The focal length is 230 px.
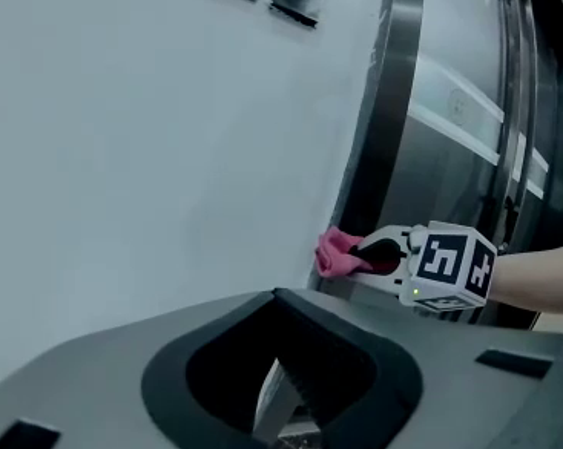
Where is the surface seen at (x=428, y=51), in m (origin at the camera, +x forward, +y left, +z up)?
(0.528, -0.477, 0.518)

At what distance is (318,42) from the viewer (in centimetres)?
29.0

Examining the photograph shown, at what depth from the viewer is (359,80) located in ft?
1.080

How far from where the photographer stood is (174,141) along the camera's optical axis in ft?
0.961

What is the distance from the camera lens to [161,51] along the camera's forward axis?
24.1 cm

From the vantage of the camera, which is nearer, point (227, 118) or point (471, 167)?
point (227, 118)

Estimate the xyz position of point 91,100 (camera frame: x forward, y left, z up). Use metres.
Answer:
(0.239, 0.270, 0.159)

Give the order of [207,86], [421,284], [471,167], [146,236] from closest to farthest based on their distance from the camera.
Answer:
[421,284] < [207,86] < [146,236] < [471,167]

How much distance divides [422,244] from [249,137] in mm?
267

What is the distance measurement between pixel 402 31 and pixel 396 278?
0.396 metres

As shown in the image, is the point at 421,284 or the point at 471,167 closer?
the point at 421,284

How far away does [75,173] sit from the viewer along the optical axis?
269mm

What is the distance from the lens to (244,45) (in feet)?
0.876

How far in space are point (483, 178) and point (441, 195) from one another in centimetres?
29.2

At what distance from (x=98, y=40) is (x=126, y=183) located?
0.215m

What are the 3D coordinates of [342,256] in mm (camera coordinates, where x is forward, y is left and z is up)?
(331, -86, -47)

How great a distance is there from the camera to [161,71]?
25.2 centimetres

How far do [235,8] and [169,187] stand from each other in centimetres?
28.6

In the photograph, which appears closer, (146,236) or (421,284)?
(421,284)

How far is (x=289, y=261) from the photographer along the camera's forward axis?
40.8 cm

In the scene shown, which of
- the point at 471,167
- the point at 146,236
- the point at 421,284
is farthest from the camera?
the point at 471,167

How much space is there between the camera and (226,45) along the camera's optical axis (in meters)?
0.261

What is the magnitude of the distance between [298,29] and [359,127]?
188 mm
